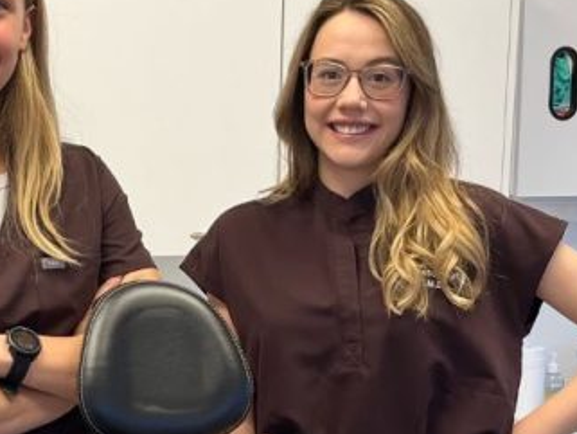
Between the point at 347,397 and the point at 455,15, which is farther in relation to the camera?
the point at 455,15

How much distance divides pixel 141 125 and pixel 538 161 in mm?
1106

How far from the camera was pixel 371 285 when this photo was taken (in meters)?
1.31

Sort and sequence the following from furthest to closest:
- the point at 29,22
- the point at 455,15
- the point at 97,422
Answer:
the point at 455,15
the point at 29,22
the point at 97,422

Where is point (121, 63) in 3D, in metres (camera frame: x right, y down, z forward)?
(-0.35, -0.32, 2.03)

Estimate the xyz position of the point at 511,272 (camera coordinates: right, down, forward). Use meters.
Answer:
(0.30, 0.08, 1.37)

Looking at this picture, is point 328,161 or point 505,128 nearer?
point 328,161

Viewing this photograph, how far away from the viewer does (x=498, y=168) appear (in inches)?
93.3

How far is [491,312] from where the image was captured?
135 cm

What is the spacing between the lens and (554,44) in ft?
8.56

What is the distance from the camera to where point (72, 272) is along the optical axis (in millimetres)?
1195

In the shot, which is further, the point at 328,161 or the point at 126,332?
the point at 328,161

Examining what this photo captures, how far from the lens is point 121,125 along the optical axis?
2048 mm

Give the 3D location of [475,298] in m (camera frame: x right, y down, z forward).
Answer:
(0.25, 0.11, 1.33)

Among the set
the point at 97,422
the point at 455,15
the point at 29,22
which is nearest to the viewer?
the point at 97,422

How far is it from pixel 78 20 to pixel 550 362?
5.33ft

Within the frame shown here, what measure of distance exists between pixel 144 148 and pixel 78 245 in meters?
0.88

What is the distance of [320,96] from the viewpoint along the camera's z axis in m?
1.32

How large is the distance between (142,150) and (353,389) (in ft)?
3.16

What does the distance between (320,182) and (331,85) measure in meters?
0.15

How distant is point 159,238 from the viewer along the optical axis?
211 centimetres

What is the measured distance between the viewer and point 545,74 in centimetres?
261

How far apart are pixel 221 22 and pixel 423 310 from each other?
1.02 metres
